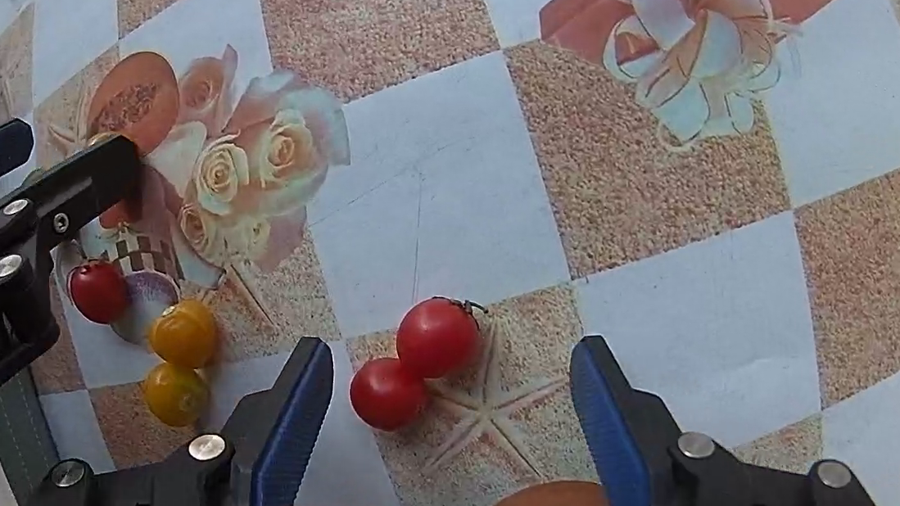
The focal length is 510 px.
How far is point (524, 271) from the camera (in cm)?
12.9
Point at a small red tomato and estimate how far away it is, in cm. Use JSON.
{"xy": [386, 395], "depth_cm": 12.0}
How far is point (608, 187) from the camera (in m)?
0.124
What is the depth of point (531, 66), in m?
0.127
